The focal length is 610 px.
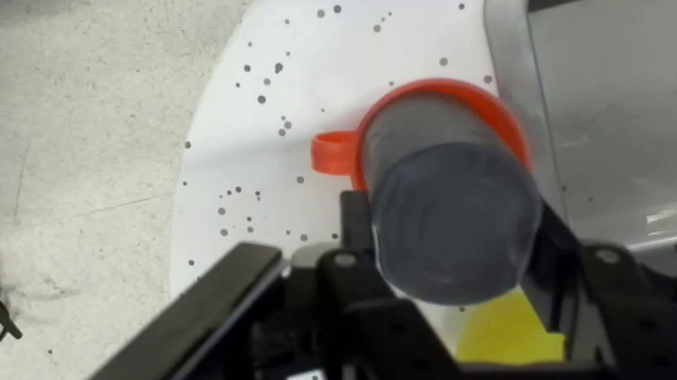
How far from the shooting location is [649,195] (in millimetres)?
295

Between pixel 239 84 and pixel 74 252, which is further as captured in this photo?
pixel 74 252

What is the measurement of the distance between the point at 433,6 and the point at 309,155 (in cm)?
7.5

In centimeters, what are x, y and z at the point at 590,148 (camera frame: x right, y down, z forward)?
(12.0, -2.0, 28.9)

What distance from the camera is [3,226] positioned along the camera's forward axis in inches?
36.78

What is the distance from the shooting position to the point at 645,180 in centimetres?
29.3

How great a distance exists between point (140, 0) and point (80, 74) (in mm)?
139

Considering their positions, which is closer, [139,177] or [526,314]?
[526,314]

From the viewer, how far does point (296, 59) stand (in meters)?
0.233

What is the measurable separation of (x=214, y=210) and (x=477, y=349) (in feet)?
0.403

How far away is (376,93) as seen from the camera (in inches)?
9.19

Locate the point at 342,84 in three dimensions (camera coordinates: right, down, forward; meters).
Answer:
(0.002, -0.041, 0.234)

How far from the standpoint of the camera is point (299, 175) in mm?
248

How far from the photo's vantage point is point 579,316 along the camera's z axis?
0.403 ft

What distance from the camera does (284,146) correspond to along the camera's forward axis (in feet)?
0.803

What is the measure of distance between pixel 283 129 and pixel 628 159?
168 mm

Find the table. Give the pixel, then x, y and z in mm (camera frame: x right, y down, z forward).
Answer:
(311, 29), at (-10, -61, 228)

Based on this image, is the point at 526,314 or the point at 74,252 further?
the point at 74,252
